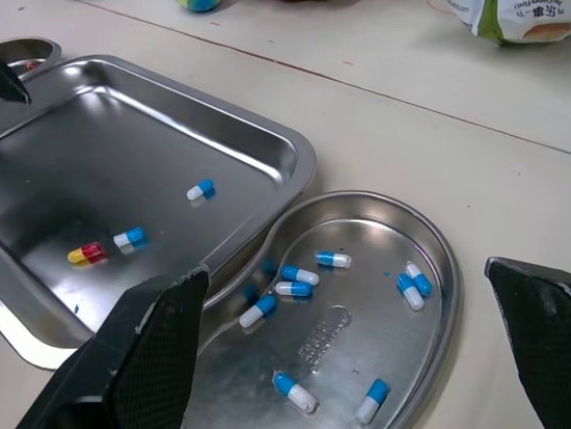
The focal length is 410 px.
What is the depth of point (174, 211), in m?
0.277
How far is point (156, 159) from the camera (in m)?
0.314
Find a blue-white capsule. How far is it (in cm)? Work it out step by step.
Pixel: (406, 287)
Edges: (400, 275), (419, 308)
Apparent span = sqrt((419 - 400)**2 + (308 - 275)**2) = 38 px
Real span ~ 2.1 cm
Depth = focal length * real span / apparent span = 410 * 2.1 / 38 = 22.7 cm
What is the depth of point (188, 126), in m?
0.333
